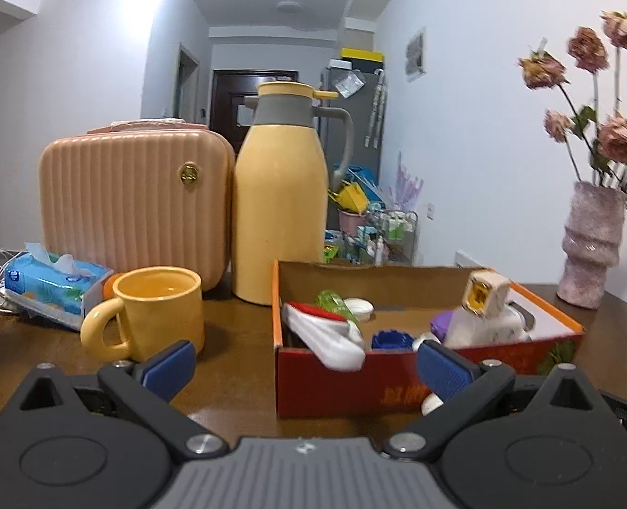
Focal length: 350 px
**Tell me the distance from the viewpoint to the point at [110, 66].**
The point at [110, 66] sits about 2.13 m away.

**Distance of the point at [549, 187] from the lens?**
Depth: 0.92 m.

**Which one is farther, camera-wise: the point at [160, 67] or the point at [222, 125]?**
The point at [222, 125] is more distant.

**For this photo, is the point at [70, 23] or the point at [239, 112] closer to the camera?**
The closer one is the point at [70, 23].

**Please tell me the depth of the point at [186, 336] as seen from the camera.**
About 0.33 m.

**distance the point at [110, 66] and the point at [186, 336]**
About 2.84 m.

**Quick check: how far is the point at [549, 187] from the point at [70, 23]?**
It's about 3.55 m.

